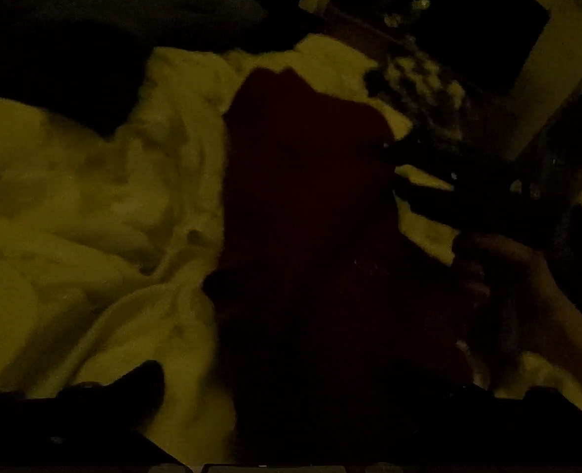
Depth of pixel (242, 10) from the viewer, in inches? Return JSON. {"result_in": 27.8}
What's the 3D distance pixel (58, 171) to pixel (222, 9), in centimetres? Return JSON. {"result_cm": 60.7}
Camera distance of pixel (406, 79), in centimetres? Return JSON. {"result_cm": 84.4}
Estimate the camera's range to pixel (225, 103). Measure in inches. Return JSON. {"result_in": 19.9}
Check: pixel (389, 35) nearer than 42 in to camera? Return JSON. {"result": false}
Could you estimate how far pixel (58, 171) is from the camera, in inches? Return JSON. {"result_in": 9.1}
